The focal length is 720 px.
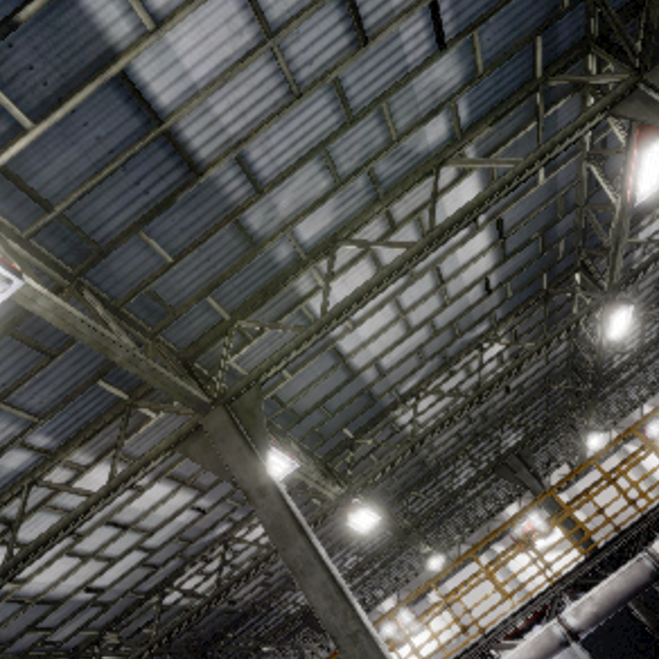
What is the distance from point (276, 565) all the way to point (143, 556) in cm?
732

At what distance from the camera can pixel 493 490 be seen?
109 feet

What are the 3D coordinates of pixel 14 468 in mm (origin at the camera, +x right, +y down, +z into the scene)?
(-4620, 2002, 10245)

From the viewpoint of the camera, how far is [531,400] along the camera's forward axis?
79.8 ft

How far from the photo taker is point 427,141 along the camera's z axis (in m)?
10.3

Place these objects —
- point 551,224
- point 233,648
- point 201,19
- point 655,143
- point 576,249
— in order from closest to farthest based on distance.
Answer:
1. point 201,19
2. point 655,143
3. point 551,224
4. point 576,249
5. point 233,648

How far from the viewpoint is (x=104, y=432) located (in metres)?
11.0

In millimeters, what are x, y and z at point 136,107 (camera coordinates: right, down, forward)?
(-1928, -2212, 6871)

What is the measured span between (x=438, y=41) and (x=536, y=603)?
415 inches

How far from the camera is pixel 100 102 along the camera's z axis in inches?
259

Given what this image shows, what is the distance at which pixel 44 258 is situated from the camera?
290 inches

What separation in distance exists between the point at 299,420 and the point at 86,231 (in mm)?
7958

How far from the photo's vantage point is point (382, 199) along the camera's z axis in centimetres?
1058

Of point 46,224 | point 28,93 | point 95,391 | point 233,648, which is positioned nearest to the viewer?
point 28,93

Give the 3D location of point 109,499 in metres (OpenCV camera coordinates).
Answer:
(-3.14, 2.37, 10.06)

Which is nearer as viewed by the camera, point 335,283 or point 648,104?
point 648,104

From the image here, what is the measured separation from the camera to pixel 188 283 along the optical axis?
9.44 meters

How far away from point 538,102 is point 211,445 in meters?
7.05

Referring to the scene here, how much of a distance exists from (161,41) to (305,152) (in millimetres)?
2753

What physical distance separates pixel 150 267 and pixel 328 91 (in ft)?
9.91

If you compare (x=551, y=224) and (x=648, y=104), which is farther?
(x=551, y=224)

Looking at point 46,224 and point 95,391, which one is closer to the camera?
point 46,224

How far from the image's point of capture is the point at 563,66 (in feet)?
34.7
